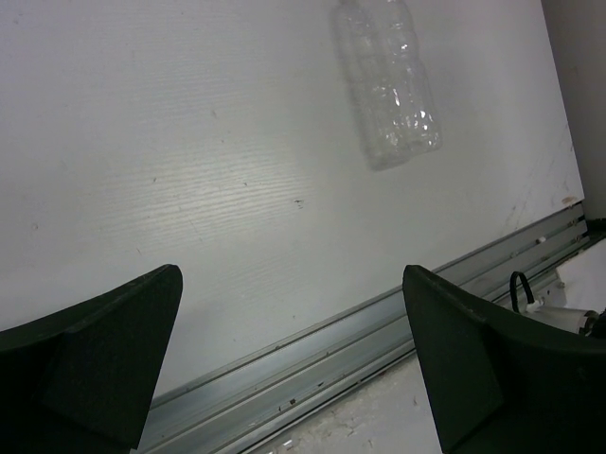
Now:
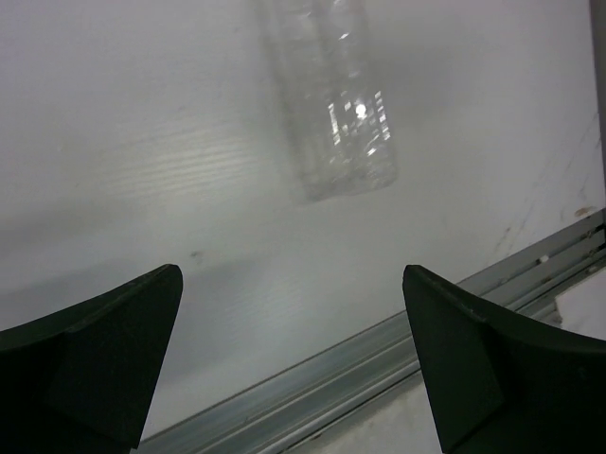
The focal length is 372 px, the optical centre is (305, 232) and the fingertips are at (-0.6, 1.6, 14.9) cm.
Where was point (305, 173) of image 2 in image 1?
[369, 148]
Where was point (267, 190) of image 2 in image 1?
[344, 158]
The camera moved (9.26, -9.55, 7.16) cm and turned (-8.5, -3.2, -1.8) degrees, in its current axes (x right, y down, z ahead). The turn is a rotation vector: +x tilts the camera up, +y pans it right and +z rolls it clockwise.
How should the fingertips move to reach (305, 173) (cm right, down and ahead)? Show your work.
Match in image 1: (369, 148)
Lens distortion: small
With the camera's turn undone = (369, 148) rotated by (8.5, 3.2, 1.8) degrees = (398, 89)
Disparity in x = 398 - 305 = 93 px
Pixels from centre = 398 - 305 = 93 px
Depth = (focal length × move right - pixels from centre × move ahead) / disparity = (372 × 9.26 - 93 × 7.16) / 93 = (3444.72 - 665.88) / 93 = 2778.84 / 93 = 29.9 cm
Right of the camera = (x - centre x) × depth / focal length = (305 - 305) × 29.9 / 372 = 0.0 cm
Down from the camera = (y - centre y) × depth / focal length = (173 - 232) × 29.9 / 372 = -4.7 cm
Offset = (right, down, depth) - fingertips = (0.0, -4.7, 29.9) - (-0.6, 1.6, 14.9) = (0.6, -6.3, 15.0) cm
Between the fingers? no
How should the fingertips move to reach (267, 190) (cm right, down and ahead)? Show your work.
Match in image 1: (344, 158)
Lens distortion: small
With the camera's turn undone = (344, 158) rotated by (8.5, 3.2, 1.8) degrees = (371, 99)
Disparity in x = 371 - 267 = 104 px
Pixels from centre = 371 - 305 = 66 px
Depth = (focal length × move right - pixels from centre × move ahead) / disparity = (372 × 9.26 - 66 × 7.16) / 104 = (3444.72 - 472.56) / 104 = 2972.16 / 104 = 28.6 cm
Right of the camera = (x - centre x) × depth / focal length = (267 - 305) × 28.6 / 372 = -2.9 cm
Down from the camera = (y - centre y) × depth / focal length = (190 - 232) × 28.6 / 372 = -3.2 cm
Offset = (right, down, depth) - fingertips = (-2.9, -3.2, 28.6) - (-0.6, 1.6, 14.9) = (-2.3, -4.8, 13.7) cm
Between the fingers? no
